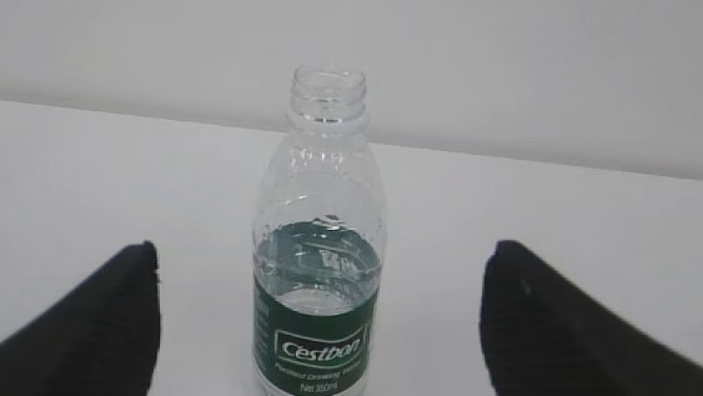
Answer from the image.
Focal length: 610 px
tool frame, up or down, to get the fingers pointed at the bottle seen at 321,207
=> down
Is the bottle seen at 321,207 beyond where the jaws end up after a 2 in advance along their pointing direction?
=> yes
